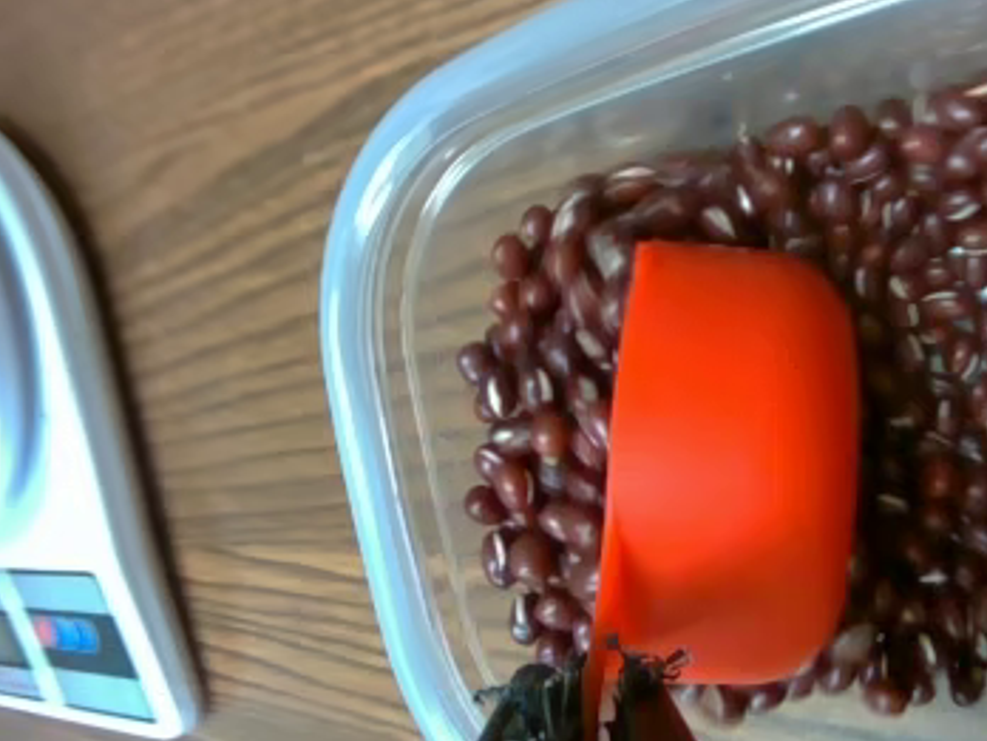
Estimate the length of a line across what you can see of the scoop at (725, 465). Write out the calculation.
Real size ~ 3.2 cm
Opposite edges: (611, 456), (854, 476)
Size in pixels = sqrt((854 - 611)**2 + (476 - 456)**2) = 244 px
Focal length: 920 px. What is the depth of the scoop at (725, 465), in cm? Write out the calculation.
Distance = focal length * real size / size in pixels = 920 * 3.2 / 244 = 12.1 cm
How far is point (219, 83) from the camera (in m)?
0.245
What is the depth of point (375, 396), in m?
0.132
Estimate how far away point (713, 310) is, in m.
0.118
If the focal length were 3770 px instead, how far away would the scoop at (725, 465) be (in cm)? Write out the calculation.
Distance = focal length * real size / size in pixels = 3770 * 3.2 / 244 = 49.4 cm
